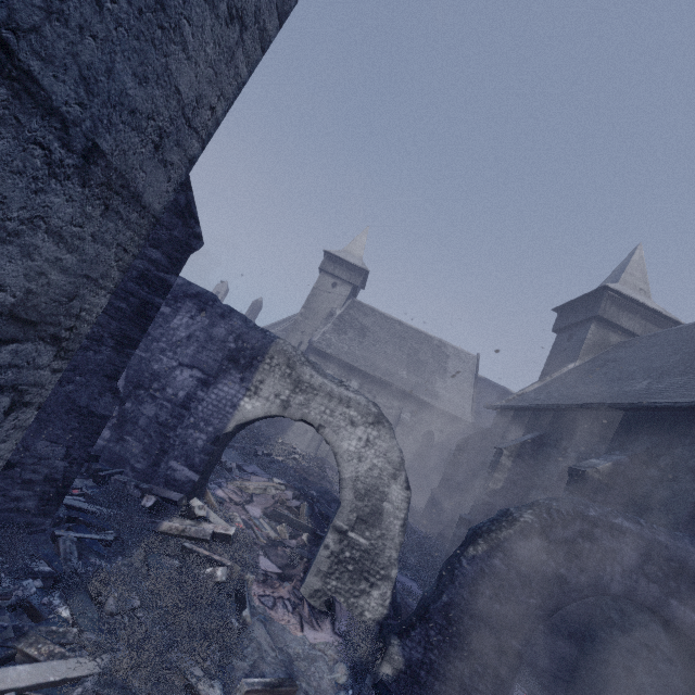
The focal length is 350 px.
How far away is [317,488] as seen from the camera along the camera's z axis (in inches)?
544

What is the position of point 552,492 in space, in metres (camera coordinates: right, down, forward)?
(6.66, 4.72, 11.30)

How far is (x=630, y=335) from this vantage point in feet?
59.4

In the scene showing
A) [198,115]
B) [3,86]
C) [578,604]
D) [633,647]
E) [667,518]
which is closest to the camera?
[3,86]

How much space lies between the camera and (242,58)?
98.8 inches

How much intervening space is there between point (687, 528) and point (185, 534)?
32.5 feet

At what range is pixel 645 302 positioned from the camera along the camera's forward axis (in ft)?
59.1

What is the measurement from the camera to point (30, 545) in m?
4.79

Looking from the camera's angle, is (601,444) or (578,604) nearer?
(578,604)

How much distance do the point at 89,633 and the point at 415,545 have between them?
11.2 meters

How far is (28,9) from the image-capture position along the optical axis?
1.33 metres

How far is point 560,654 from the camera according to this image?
7.90 m

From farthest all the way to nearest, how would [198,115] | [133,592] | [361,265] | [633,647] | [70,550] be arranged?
[361,265] → [633,647] → [70,550] → [133,592] → [198,115]

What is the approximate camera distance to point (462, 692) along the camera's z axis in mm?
5277

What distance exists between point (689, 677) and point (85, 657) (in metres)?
8.75

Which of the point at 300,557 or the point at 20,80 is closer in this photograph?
the point at 20,80

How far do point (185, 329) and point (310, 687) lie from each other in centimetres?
680

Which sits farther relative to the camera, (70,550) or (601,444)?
(601,444)

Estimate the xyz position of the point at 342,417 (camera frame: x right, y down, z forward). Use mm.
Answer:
(-103, 1483, 7355)

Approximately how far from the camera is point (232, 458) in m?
13.8

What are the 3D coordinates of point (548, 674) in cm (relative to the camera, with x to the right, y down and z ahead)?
(453, 737, 782)

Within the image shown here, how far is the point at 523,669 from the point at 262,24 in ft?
38.8

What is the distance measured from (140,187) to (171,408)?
253 inches
